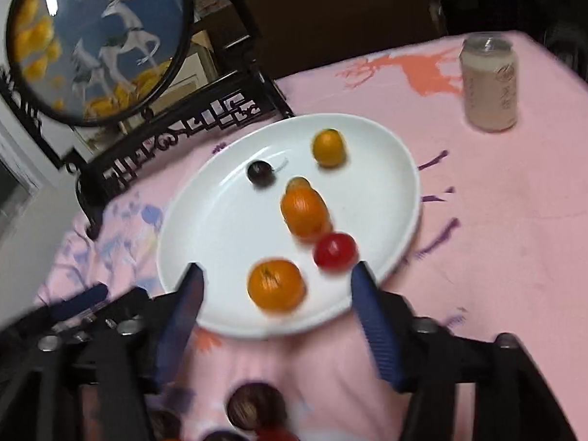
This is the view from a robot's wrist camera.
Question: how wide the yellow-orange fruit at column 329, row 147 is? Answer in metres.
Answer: ~0.034 m

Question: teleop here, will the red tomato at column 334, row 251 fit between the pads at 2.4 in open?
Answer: yes

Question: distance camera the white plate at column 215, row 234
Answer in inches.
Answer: ~12.1 in

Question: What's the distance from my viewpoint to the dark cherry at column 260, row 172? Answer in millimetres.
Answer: ~311 mm

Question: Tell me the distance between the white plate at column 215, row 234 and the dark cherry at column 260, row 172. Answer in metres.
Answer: ~0.080 m

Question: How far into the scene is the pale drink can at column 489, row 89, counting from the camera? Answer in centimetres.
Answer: ~22.2 cm

